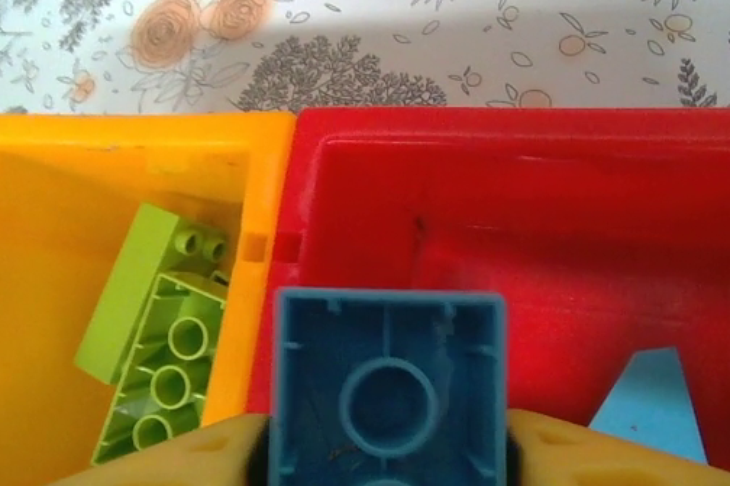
Query: Hit the red plastic bin at (629, 230) from its left side, as seen in the image: would it move toward the picture's middle? Answer in JSON.
Result: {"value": "no"}
Query: If a hook dragged the red plastic bin at (629, 230) horizontally until it reached the nearer side edge of the picture, would it move left or right? Answer in JSON.
Result: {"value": "right"}
